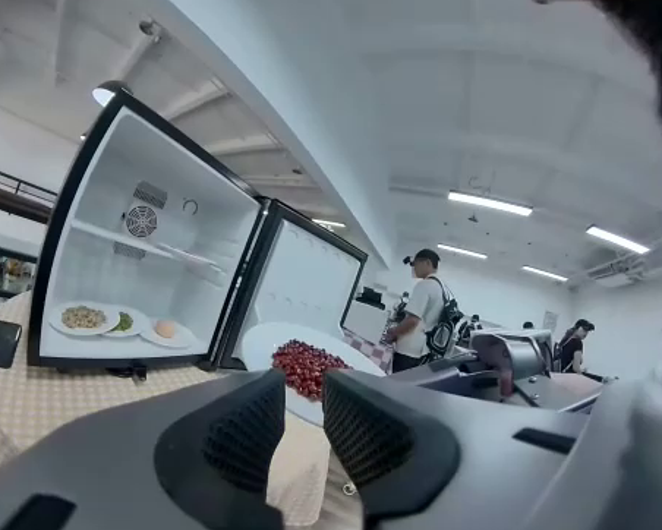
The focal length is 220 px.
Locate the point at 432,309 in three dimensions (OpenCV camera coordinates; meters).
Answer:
(0.734, 0.320, 1.538)

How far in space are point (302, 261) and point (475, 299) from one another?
6321 millimetres

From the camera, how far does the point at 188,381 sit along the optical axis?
41.6cm

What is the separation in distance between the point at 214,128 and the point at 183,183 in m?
4.61

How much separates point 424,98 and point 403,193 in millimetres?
2259

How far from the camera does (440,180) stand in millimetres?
3894

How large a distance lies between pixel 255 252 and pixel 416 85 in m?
3.12

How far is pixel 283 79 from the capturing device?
4.564 feet

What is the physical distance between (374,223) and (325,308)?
367.5 centimetres

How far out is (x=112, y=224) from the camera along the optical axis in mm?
366

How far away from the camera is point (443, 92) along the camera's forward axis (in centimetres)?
225.2

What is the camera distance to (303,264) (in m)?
0.62

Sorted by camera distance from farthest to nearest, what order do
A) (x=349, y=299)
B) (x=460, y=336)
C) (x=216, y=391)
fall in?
(x=460, y=336) > (x=349, y=299) > (x=216, y=391)

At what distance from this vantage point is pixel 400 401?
0.07m

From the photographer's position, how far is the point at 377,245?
4706 millimetres

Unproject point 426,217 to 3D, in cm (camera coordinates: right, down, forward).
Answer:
(234.4, -113.8, 519.4)

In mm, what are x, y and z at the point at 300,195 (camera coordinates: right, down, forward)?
(-695, -1667, 5089)

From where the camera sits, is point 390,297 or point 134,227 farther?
point 390,297

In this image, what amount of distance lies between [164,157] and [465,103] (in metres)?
3.37

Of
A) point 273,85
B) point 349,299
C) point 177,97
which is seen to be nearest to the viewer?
point 349,299

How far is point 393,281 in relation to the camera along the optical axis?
623.8 centimetres

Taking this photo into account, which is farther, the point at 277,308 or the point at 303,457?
the point at 277,308

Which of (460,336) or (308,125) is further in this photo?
(460,336)
